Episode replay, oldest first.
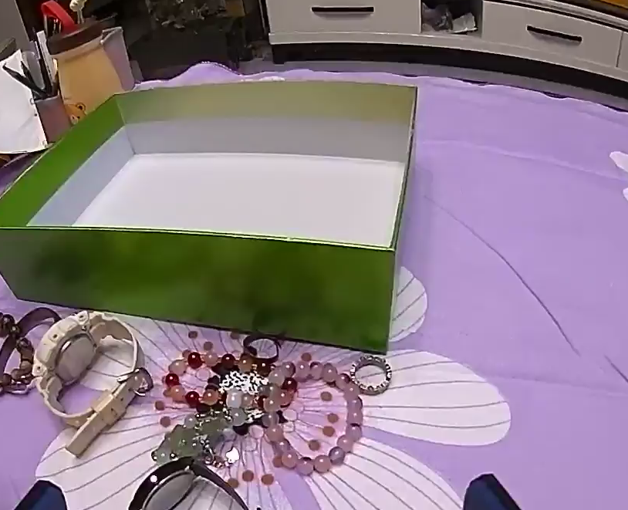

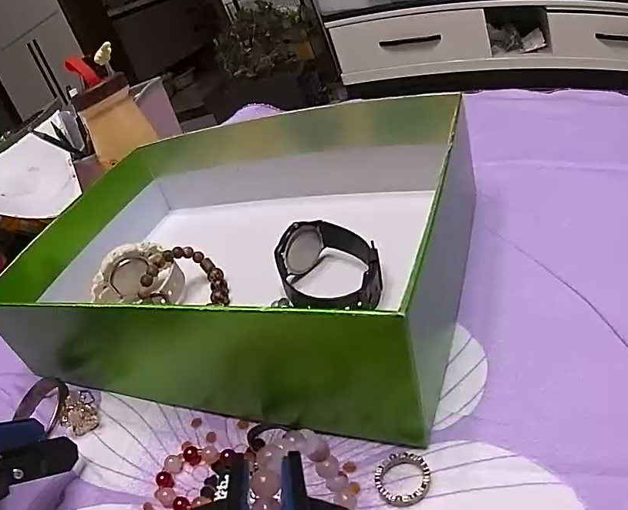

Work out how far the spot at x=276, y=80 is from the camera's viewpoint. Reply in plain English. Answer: Estimated at 1752 mm.
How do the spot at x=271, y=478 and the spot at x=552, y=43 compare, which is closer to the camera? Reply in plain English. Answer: Should be the spot at x=271, y=478.
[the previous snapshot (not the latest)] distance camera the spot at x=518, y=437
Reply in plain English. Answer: It's 211 mm away.
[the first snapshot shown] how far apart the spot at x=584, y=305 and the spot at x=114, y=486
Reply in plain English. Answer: Approximately 301 mm.
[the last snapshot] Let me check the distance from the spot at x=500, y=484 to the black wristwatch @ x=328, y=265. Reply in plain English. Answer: approx 171 mm
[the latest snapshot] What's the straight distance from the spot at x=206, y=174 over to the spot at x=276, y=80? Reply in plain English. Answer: Approximately 1493 mm.
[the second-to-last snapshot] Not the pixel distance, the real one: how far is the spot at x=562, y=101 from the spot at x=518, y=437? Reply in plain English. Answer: My estimate is 476 mm.
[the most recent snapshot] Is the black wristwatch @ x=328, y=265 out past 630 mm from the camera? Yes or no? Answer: no
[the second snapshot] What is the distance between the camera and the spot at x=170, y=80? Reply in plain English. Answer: Close to 3253 mm.
